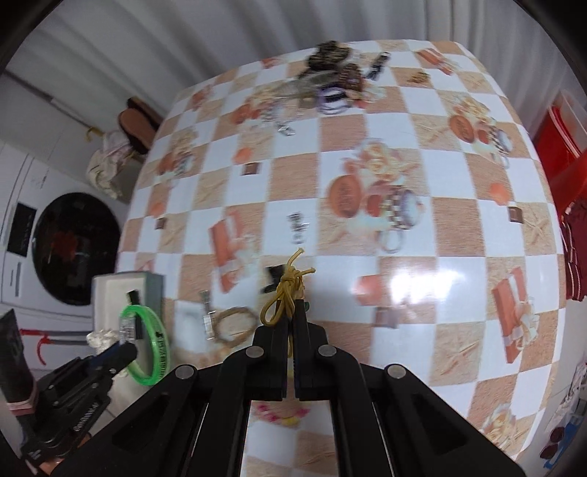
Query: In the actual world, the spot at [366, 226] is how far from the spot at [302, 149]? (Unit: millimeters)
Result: It comes to 134 millimeters.
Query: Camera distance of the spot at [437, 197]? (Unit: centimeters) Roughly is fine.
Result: 20 centimeters, roughly.
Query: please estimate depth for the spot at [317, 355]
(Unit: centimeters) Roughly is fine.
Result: Maybe 8 centimeters.
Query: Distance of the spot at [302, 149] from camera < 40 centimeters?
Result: yes
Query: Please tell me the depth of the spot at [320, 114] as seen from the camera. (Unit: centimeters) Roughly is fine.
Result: Roughly 28 centimeters from the viewpoint.
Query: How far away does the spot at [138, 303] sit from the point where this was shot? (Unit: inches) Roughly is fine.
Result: The spot at [138, 303] sits about 12 inches away.
